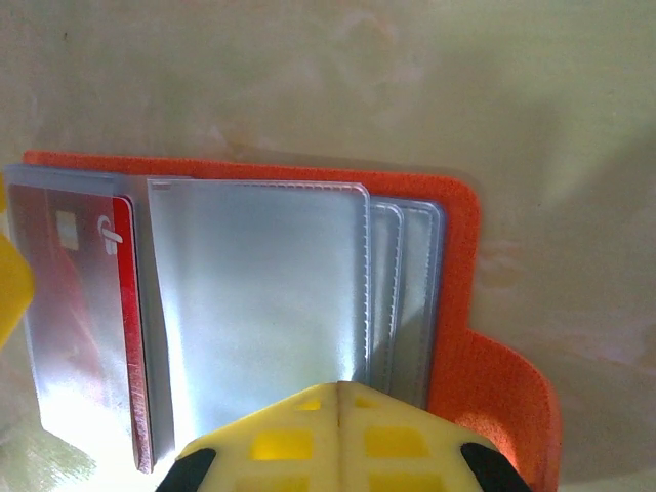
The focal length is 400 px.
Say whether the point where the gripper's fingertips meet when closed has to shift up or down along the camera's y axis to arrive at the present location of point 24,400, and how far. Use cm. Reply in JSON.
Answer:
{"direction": "down", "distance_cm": 3.5}

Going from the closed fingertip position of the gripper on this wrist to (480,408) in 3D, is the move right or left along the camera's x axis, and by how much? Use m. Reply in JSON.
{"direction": "right", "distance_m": 0.029}

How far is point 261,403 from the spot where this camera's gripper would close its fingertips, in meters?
0.023

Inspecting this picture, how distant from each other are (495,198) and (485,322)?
2.5cm

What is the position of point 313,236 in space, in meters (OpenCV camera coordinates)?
(-0.004, -0.002, 0.087)

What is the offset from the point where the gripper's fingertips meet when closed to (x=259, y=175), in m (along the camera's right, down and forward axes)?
(-0.019, -0.053, 0.002)

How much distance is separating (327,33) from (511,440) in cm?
9.2

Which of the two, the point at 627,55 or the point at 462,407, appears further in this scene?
the point at 462,407

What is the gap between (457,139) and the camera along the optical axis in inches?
2.98

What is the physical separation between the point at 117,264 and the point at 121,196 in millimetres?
19

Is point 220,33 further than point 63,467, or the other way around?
point 63,467

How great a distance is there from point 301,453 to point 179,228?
2.40 inches

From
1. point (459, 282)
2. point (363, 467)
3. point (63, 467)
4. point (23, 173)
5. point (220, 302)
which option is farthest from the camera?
point (63, 467)

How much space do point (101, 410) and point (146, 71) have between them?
105 mm

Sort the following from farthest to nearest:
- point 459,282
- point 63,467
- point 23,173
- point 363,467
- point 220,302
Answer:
1. point 63,467
2. point 23,173
3. point 220,302
4. point 459,282
5. point 363,467

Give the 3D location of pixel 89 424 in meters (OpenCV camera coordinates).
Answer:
(-0.080, 0.059, 0.131)

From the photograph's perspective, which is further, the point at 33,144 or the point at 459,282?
the point at 33,144

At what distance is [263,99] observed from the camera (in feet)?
0.306

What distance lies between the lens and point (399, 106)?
0.079m

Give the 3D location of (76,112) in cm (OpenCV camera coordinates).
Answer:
(-8.1, -4.3, 12.5)

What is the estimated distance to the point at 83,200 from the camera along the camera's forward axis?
0.110 meters

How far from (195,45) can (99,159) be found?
51mm

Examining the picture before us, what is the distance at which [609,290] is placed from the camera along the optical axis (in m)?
0.069

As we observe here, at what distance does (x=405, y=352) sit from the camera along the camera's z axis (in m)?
0.086

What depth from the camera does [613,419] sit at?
73 millimetres

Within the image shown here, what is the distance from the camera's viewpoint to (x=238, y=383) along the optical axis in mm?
105

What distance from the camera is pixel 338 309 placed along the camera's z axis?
3.49 inches
